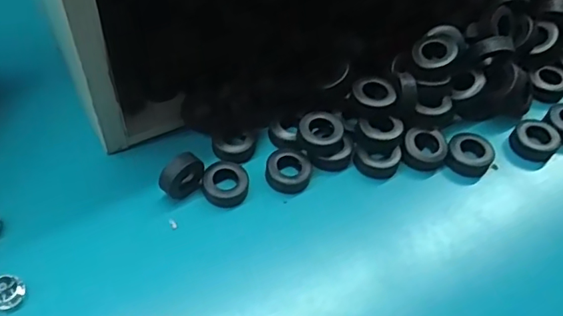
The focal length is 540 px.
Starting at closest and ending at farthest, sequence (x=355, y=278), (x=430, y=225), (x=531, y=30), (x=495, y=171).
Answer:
1. (x=355, y=278)
2. (x=430, y=225)
3. (x=495, y=171)
4. (x=531, y=30)

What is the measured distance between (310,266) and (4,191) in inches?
10.42

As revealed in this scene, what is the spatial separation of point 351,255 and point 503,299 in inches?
5.05

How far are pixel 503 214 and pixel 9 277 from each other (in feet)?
1.31

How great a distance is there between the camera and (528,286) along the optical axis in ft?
1.52

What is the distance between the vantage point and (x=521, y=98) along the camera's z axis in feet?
1.78

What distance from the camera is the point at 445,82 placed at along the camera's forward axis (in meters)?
0.51

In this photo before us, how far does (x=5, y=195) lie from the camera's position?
0.43 m

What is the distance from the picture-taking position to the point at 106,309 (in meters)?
0.38

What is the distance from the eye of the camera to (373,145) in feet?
1.57

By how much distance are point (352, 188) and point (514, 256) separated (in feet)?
0.47

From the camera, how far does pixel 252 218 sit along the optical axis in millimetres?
438

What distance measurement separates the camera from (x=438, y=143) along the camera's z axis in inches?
19.56

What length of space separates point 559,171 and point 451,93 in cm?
11.9

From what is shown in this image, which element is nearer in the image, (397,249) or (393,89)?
(397,249)

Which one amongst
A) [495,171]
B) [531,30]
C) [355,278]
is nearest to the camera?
[355,278]

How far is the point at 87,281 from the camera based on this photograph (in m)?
0.39

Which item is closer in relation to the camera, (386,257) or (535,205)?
(386,257)

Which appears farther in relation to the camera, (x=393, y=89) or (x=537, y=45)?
(x=537, y=45)

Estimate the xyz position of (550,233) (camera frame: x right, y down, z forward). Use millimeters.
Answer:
(234, 67, 494)

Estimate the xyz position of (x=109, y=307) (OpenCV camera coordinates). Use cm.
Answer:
(-12.6, 10.9, 37.8)

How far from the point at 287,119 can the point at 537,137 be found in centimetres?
24.0

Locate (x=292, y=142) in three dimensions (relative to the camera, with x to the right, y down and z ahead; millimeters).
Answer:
(9, -14, 482)
